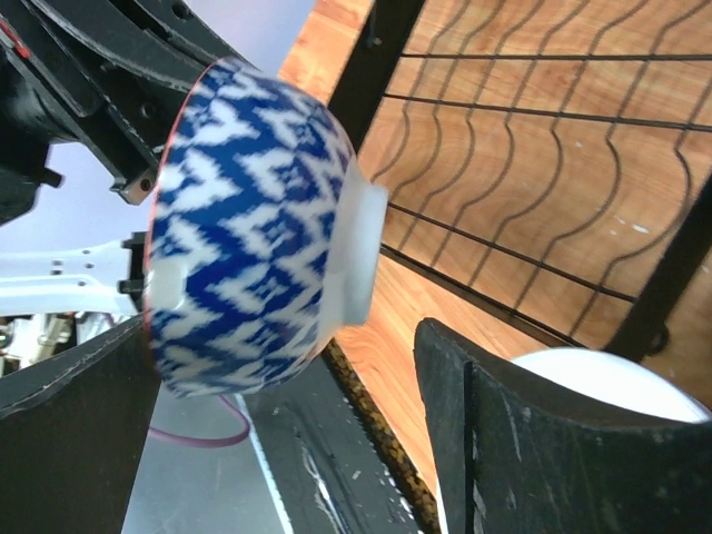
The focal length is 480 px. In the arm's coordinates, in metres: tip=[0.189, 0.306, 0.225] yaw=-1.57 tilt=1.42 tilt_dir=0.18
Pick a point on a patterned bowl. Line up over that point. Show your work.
Patterned bowl: at (265, 239)
Going straight down, the gripper lands at: (288, 322)
Offset right in the picture ≈ 0.024 m, ignoring height (the point only appears left of the landing spot because of the viewpoint)
Offset up in the picture ≈ 0.009 m
Picture right, in the arm's axes = (cos(yaw), sin(yaw)) = (cos(-1.57), sin(-1.57)) = (0.001, -1.000)
Picture up, in the arm's axes = (-sin(yaw), cos(yaw)) = (1.000, 0.001)
Move = offset right * picture right + offset up * picture up = 0.024 * (0.001, -1.000) + 0.009 * (1.000, 0.001) = (0.009, -0.024) m
Target = tip + move = (0.189, 0.306) + (0.009, -0.024) = (0.198, 0.282) m
Length of the move = sqrt(0.009^2 + (-0.024)^2) = 0.026 m
Lined up already (within 0.02 m)? 0.026 >= 0.02, so no
